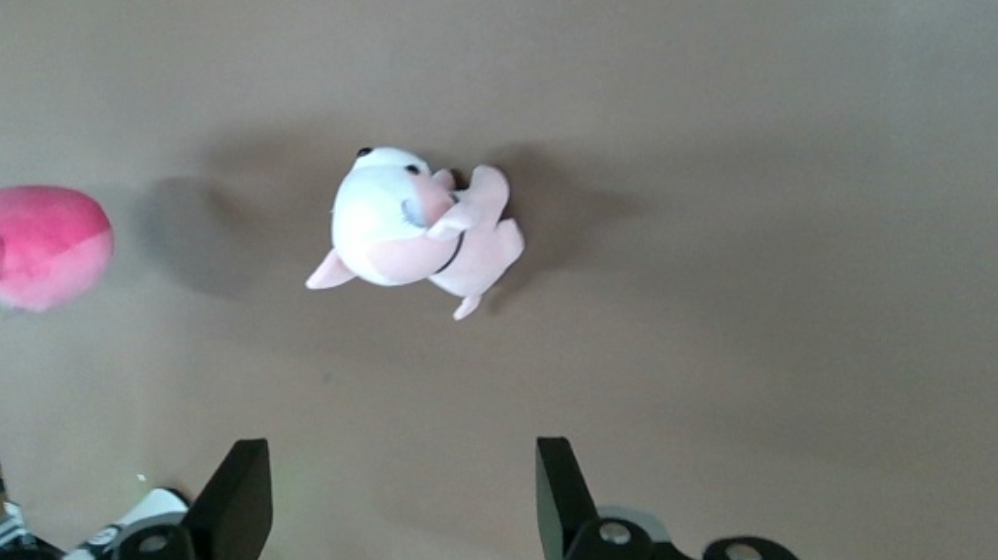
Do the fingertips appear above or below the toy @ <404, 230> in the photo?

Below

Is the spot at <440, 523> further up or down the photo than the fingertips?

Down

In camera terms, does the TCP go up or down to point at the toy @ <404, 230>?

Up

